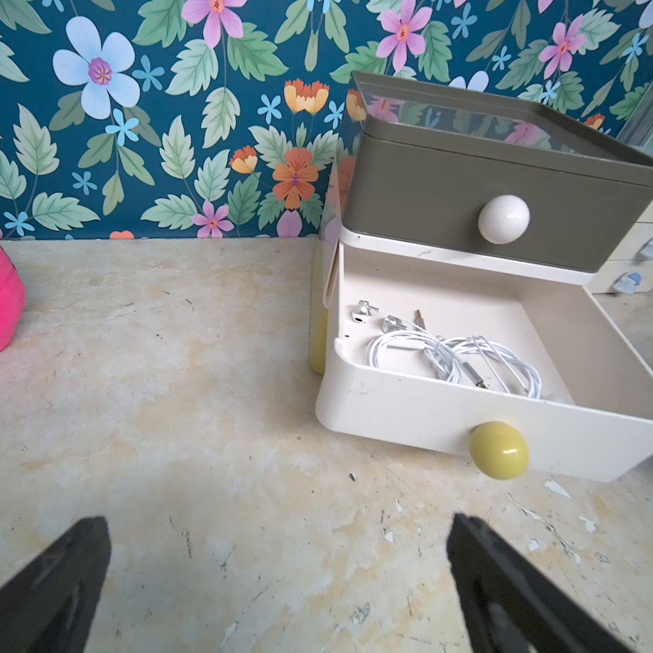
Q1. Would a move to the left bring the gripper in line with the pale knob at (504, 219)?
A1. No.

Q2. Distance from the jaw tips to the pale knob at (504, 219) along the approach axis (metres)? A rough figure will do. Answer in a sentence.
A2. In the pointing direction, the distance still to close between the jaws and the pale knob at (504, 219) is 0.17 metres.

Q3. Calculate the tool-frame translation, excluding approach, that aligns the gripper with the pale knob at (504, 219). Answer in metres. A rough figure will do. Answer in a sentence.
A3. In the gripper's own frame, pointing the fingers straight at the pale knob at (504, 219) calls for a shift of 0.14 metres to the right and 0.04 metres up.

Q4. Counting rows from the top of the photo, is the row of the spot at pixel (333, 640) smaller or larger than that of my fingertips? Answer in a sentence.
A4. The row number is larger for the spot at pixel (333, 640).

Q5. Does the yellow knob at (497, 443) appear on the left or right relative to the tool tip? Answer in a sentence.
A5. To line up with the yellow knob at (497, 443), the gripper must shift right.

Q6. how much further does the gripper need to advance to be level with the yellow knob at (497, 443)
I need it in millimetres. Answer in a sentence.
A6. Looking down the gripper's axis, the fingertips are behind the yellow knob at (497, 443) by 86 millimetres.

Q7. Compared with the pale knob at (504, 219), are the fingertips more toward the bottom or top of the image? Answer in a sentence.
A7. The fingertips are closer to the bottom edge than the pale knob at (504, 219).

